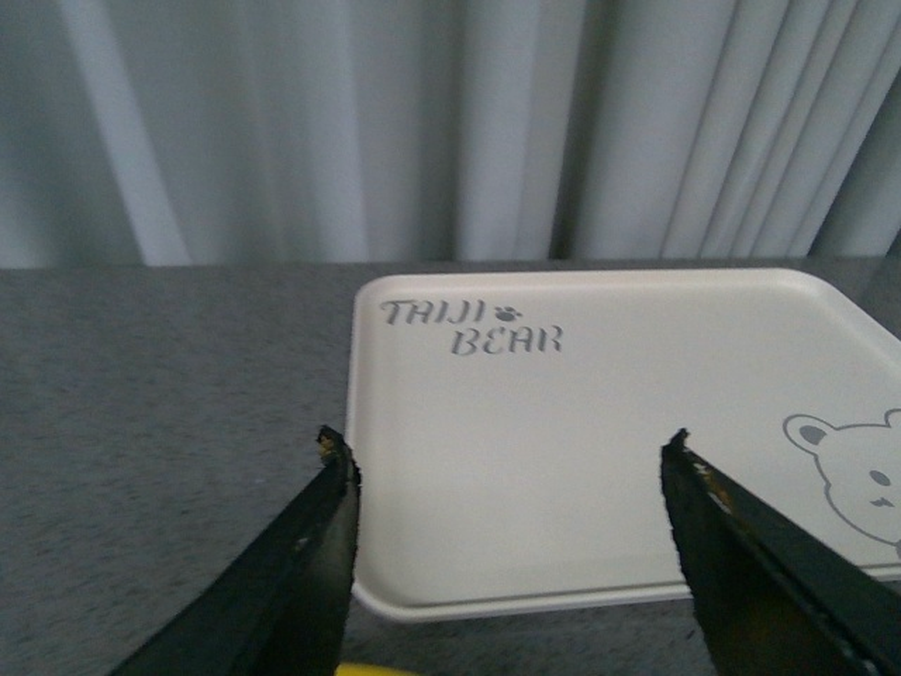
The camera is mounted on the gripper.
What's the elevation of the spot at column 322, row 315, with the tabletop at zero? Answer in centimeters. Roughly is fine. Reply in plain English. It's 0cm up.
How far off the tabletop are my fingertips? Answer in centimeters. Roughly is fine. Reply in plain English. The drop is 15cm.
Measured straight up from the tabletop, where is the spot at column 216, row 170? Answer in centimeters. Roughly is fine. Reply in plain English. Its height is 7cm.
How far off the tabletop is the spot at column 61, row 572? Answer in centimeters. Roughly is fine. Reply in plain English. It's 0cm up.
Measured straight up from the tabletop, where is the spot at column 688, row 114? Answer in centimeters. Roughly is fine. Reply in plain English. Its height is 14cm.
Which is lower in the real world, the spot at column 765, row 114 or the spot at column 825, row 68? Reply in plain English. The spot at column 765, row 114 is lower.
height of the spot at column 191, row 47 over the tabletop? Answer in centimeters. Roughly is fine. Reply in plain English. It's 16cm up.
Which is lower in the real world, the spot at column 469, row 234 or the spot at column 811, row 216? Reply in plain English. It's the spot at column 469, row 234.
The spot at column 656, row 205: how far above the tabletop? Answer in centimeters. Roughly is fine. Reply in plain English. It's 6cm up.
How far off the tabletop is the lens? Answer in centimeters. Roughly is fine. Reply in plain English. The camera is at 23cm.
